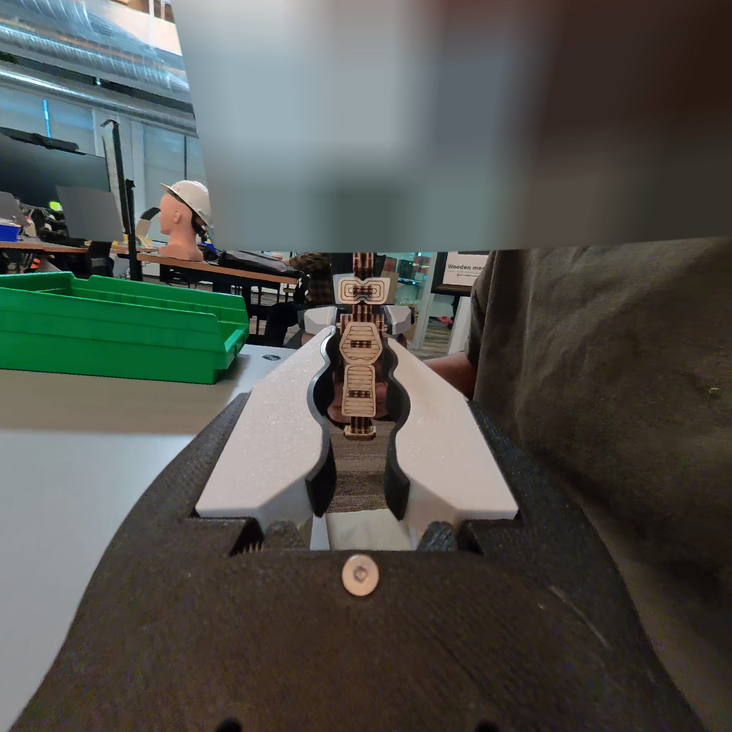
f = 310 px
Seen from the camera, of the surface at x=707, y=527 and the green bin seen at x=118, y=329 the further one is the green bin seen at x=118, y=329.
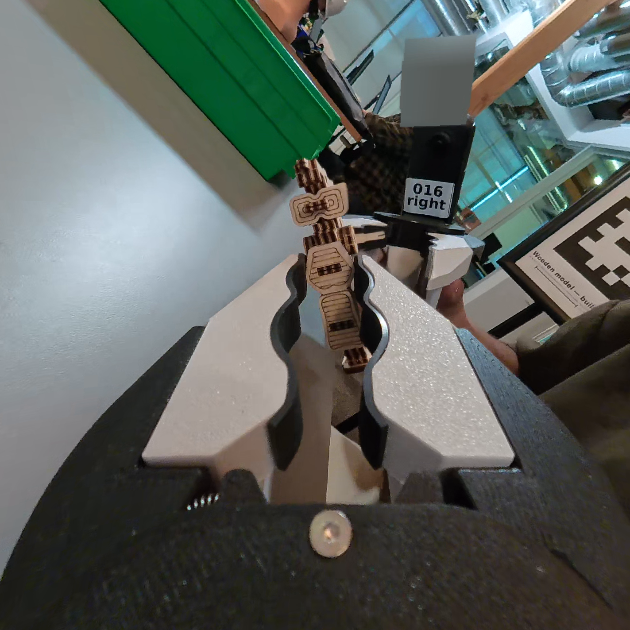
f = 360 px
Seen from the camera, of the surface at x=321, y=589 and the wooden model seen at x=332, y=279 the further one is the wooden model seen at x=332, y=279.
